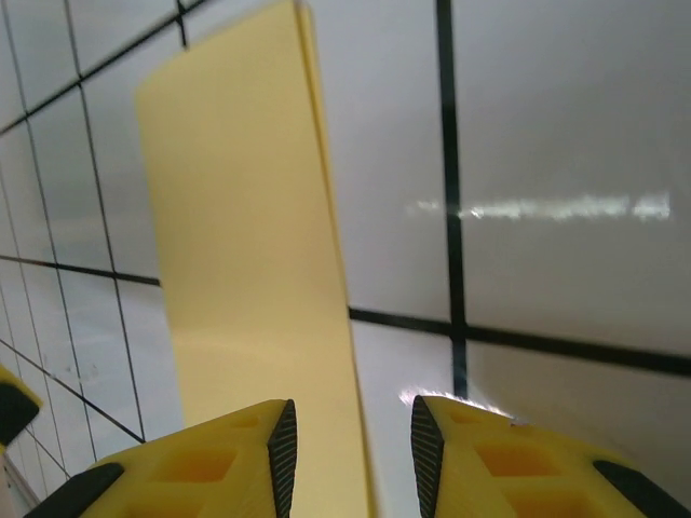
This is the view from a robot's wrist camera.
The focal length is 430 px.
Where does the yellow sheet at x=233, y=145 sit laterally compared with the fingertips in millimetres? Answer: Left: 39 mm.
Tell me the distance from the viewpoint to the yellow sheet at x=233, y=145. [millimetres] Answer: About 141 mm.
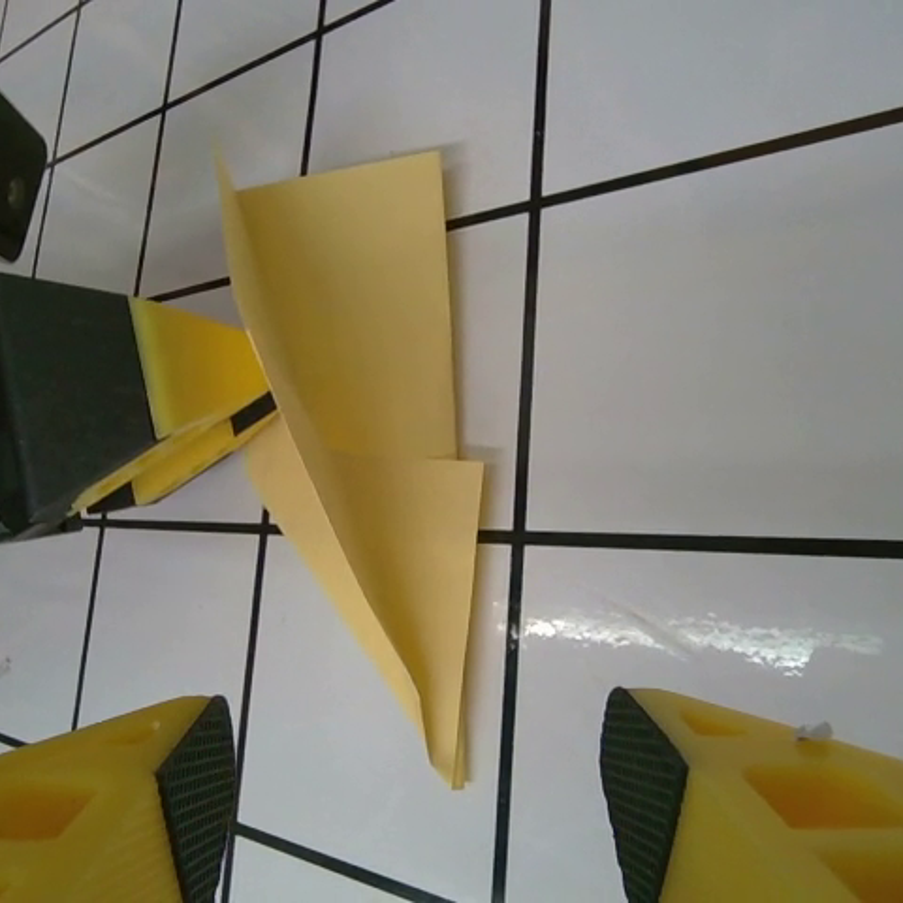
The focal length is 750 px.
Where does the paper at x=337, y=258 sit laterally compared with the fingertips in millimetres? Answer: Left: 25 mm.
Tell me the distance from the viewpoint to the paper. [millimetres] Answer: About 255 mm.
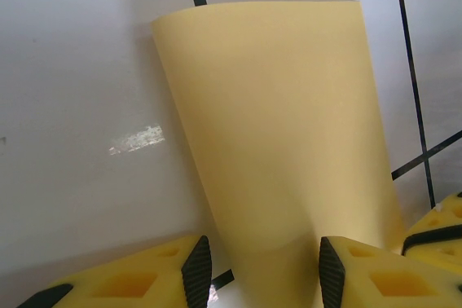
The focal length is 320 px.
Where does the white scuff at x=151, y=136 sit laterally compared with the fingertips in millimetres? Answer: Left: 30 mm.
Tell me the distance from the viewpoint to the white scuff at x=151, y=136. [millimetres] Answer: About 86 mm.
